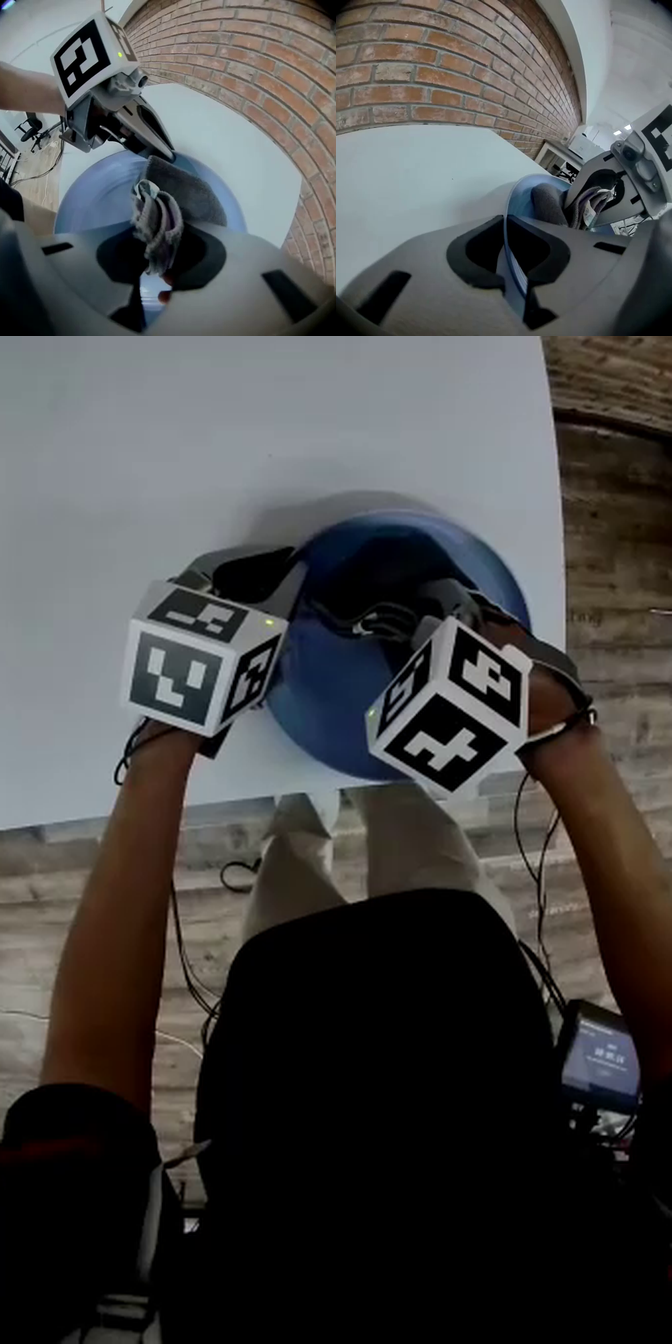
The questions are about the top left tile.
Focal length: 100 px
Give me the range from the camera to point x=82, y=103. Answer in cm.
6 cm
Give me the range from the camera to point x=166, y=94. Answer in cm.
40 cm
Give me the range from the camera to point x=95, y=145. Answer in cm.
12 cm
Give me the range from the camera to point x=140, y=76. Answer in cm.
9 cm
